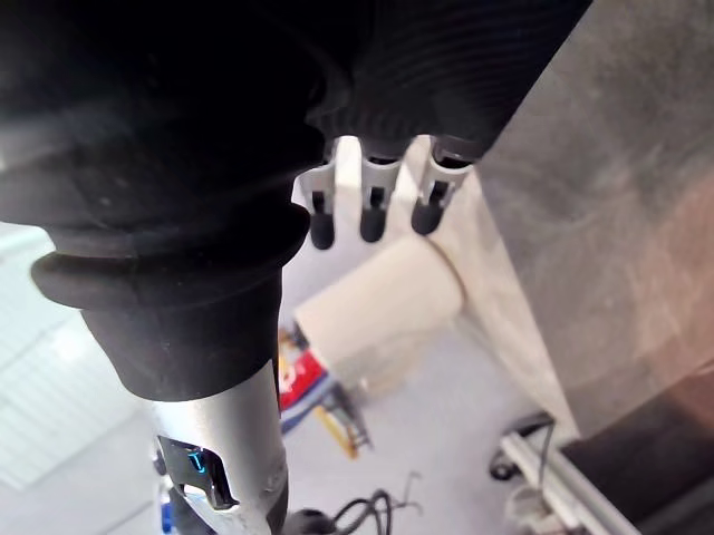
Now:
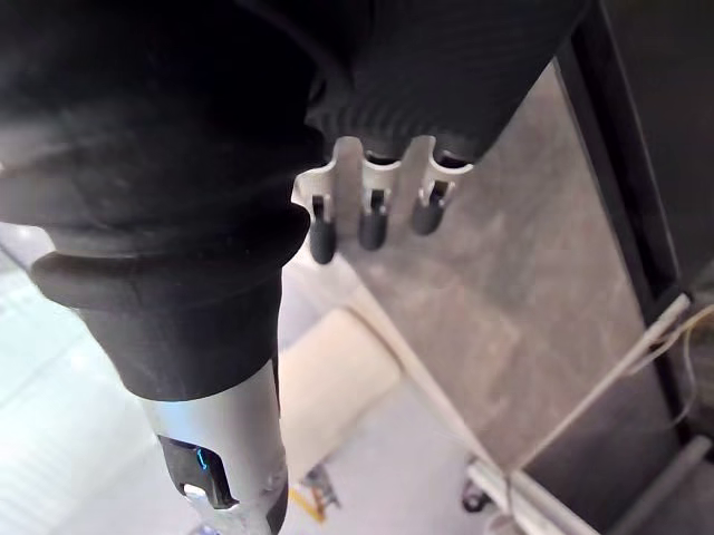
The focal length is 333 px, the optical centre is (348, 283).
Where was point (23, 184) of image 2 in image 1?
on the gripper
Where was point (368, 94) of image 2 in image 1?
on the gripper
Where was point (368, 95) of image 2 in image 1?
on the gripper
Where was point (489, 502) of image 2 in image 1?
[518, 474]
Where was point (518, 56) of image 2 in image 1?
on the gripper
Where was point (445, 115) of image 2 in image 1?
on the gripper
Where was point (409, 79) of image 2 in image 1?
on the gripper
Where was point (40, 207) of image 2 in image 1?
on the gripper
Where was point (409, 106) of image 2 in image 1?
on the gripper
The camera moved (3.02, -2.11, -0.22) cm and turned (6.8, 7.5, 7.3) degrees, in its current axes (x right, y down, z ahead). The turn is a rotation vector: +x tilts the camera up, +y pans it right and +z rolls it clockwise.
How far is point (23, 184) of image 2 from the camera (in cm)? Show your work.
Same point in image 1: it moves with the camera, so can't triangulate
Estimated depth ~ 4.5 cm
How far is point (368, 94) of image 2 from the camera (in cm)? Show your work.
Same point in image 1: it moves with the camera, so can't triangulate
Estimated depth ~ 7.5 cm
